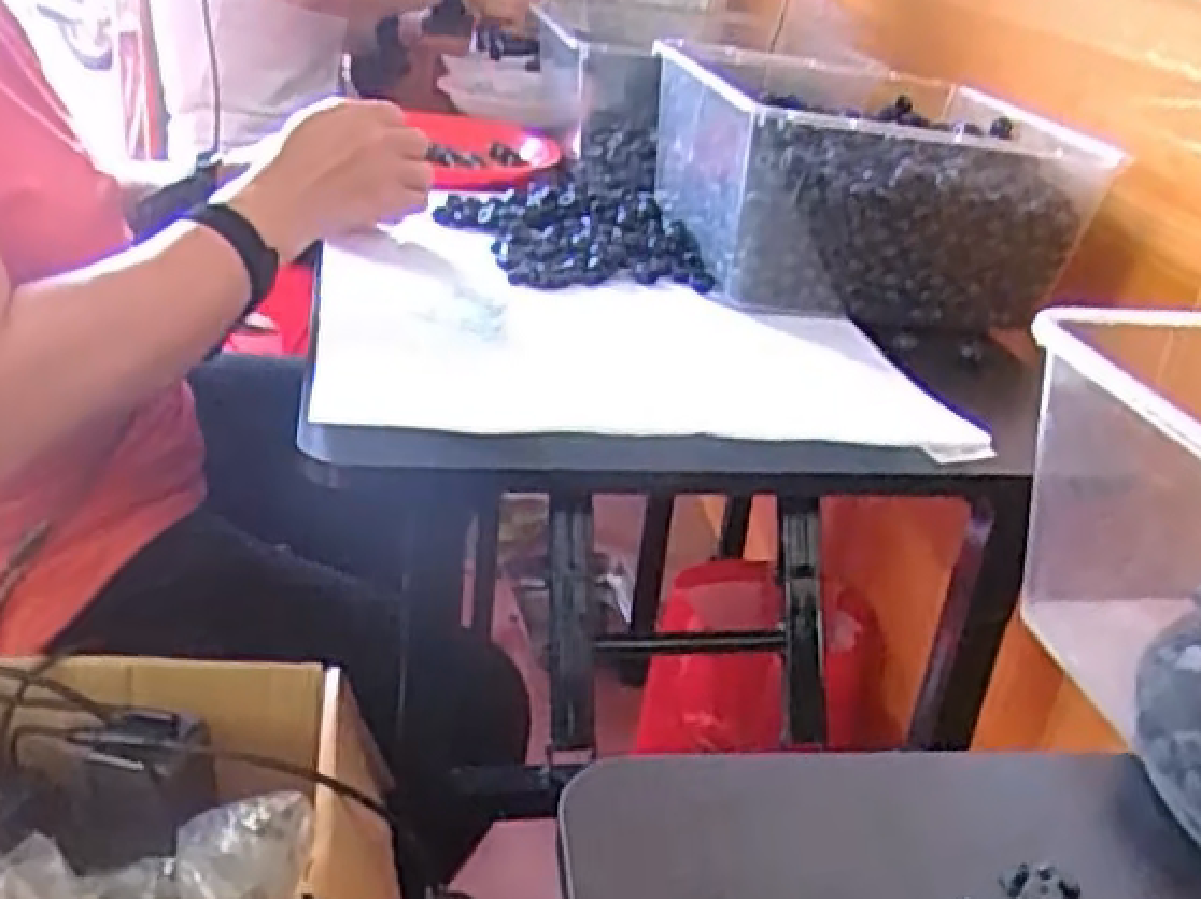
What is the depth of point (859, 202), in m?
0.948
